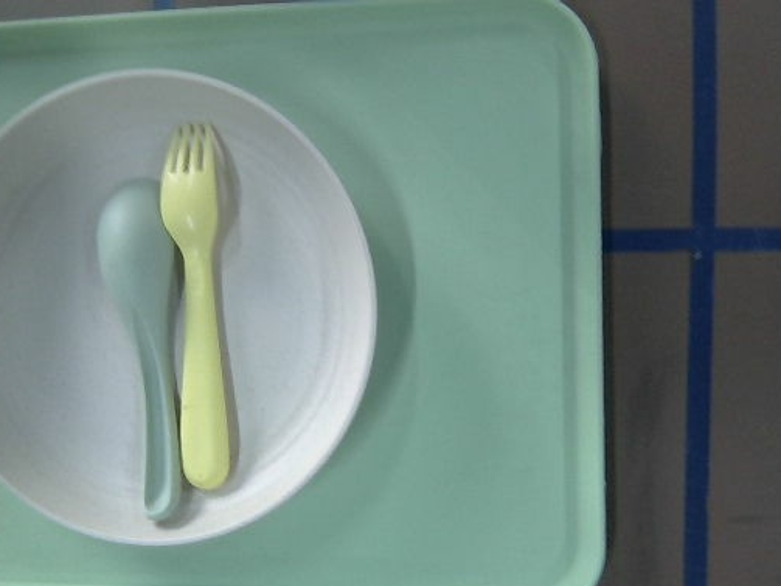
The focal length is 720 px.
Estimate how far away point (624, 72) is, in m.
0.308
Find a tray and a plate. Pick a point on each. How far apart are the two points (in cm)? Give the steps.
Tray: pixel (452, 512), depth ≈ 31.8 cm
Plate: pixel (31, 348), depth ≈ 32.6 cm
Gap across the image ≈ 20.3 cm
Depth gap = 32.6 − 31.8 = 0.8 cm
Distance = √(gap across the image² + depth gap²) = √(20.3² + 0.8²) = 20.3 cm
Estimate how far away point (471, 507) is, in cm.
31.7
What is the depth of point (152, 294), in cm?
31.5
